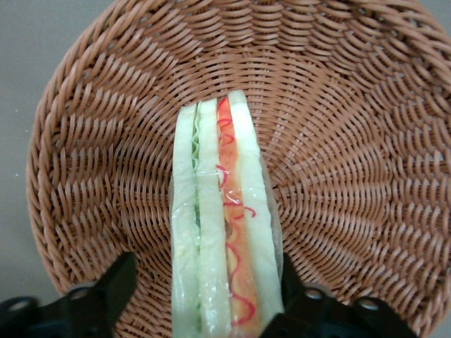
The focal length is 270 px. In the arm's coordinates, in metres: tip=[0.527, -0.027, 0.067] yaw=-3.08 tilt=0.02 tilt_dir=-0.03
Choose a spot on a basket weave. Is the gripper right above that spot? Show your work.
Basket weave: pixel (352, 141)
Where the gripper would land: (207, 260)
Gap right in the picture ≈ 0.104 m
Gap up in the picture ≈ 0.067 m
Picture right, in the arm's axes = (cos(yaw), sin(yaw)) = (cos(-3.08), sin(-3.08)) = (-0.998, -0.062)
Picture up, in the arm's axes = (-sin(yaw), cos(yaw)) = (0.062, -0.998)
Move = gap right * picture right + gap up * picture up = 0.104 * (-0.998, -0.062) + 0.067 * (0.062, -0.998) = (-0.100, -0.073) m
New position = tip + move = (0.527, -0.027) + (-0.100, -0.073) = (0.427, -0.100) m
Length of the move = sqrt((-0.100)^2 + (-0.073)^2) = 0.124 m
Lined up (within 0.02 m)? 0.124 >= 0.02, so no
